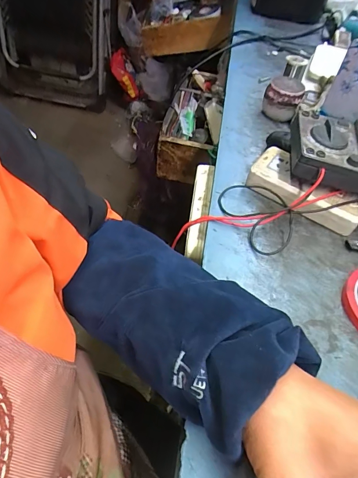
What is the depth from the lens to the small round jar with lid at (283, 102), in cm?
56.4
